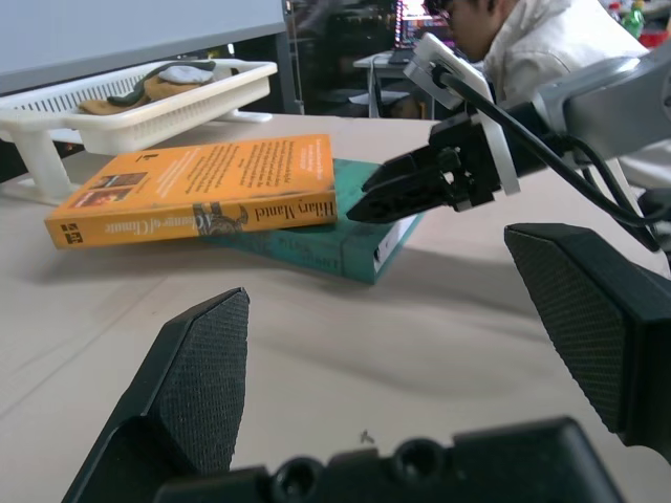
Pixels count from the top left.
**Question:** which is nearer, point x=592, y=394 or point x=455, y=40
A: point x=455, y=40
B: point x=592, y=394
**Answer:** B

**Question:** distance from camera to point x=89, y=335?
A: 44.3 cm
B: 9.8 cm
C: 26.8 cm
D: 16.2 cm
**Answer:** C

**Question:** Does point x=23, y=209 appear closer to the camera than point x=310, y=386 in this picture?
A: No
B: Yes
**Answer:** A

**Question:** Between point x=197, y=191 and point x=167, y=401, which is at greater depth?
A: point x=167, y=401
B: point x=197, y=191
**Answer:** B

